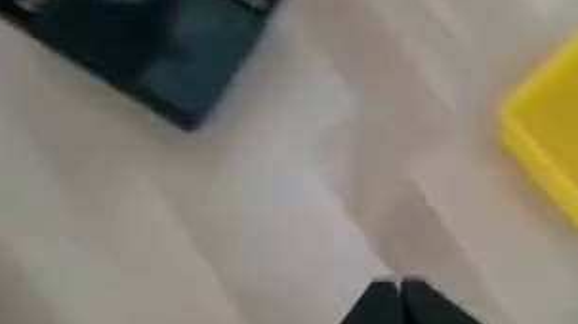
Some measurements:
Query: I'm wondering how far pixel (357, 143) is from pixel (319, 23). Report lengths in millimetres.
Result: Looks like 86 millimetres.
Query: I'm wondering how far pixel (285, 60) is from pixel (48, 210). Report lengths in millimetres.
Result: Looks like 177 millimetres.
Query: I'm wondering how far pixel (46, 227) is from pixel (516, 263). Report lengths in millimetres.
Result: Looks like 297 millimetres.
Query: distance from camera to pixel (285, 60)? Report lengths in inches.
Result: It's roughly 16.2 inches from the lens.
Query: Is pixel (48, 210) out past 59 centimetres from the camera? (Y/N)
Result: N
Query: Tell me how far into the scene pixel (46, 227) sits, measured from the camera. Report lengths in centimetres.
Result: 38.2 centimetres.
